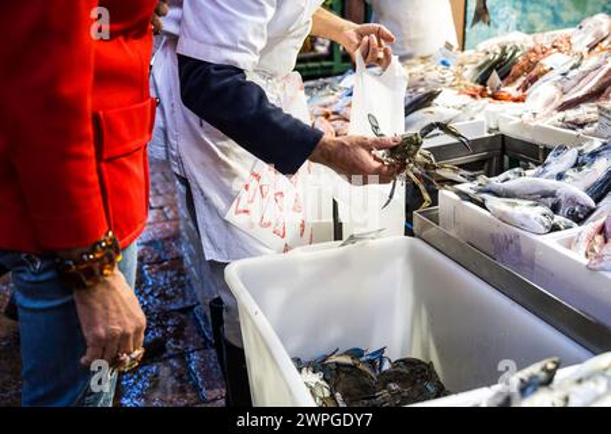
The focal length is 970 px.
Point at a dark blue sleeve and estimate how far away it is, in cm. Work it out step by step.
Location: (245, 114)
Opposite edges: (178, 65), (307, 158)
Size in pixels = √((307 − 178)² + (158 − 65)²) = 159 px
Actual size ≈ 29.4 cm
Depth = focal length × actual size ÷ size in pixels = 970 × 29.4 ÷ 159 = 179.4 cm
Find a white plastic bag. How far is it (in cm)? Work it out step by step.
Location: (390, 122)
Opposite edges: (368, 231), (394, 57)
Size in pixels = √((394 − 368)² + (231 − 57)²) = 176 px
Actual size ≈ 37.3 cm
Depth = focal length × actual size ÷ size in pixels = 970 × 37.3 ÷ 176 = 205.6 cm
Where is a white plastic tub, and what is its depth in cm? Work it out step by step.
Location: (380, 316)
Opposite edges: (239, 305), (589, 354)
Size in pixels = √((589 − 239)² + (354 − 305)²) = 353 px
Actual size ≈ 62.2 cm
Depth = focal length × actual size ÷ size in pixels = 970 × 62.2 ÷ 353 = 170.9 cm
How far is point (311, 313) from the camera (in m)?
1.723
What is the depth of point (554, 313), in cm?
147.8
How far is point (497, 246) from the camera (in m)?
1.693
